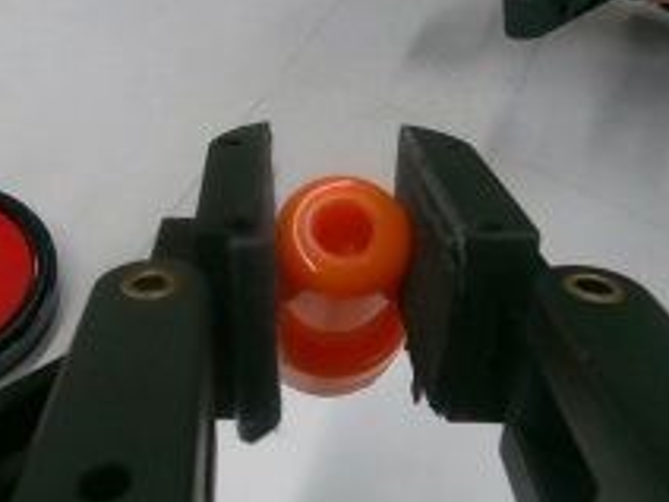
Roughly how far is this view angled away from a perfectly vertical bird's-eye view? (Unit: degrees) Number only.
38
